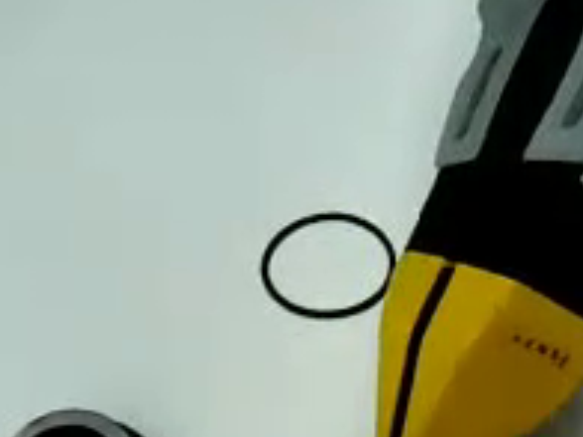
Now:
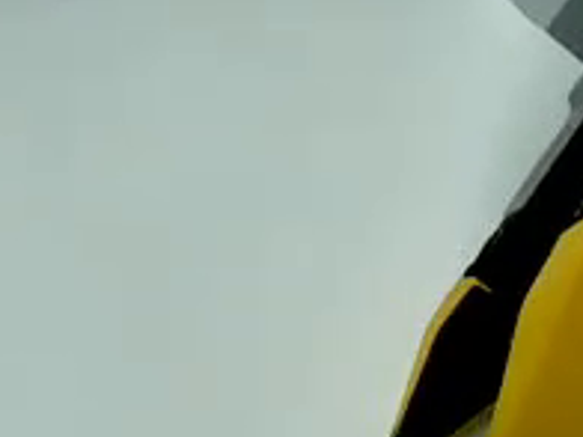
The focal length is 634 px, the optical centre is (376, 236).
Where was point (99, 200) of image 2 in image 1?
out of view
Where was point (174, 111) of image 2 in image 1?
[2, 103]
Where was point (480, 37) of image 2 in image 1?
[294, 3]
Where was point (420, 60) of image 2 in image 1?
[228, 32]
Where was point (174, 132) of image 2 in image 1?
out of view
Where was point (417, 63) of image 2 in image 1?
[224, 36]
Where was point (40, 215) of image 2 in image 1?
out of view
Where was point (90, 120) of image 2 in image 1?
out of view
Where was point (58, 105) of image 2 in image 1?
out of view
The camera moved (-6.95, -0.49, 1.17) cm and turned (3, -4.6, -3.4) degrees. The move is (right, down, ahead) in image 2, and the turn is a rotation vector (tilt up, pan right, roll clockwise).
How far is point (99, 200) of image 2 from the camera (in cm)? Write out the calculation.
Match in image 1: out of view, so can't triangulate
Depth ~ 24.1 cm
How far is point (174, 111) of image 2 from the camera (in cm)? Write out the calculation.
Match in image 1: (2, 103)
Lens distortion: too large to triangulate
Depth ~ 29.0 cm
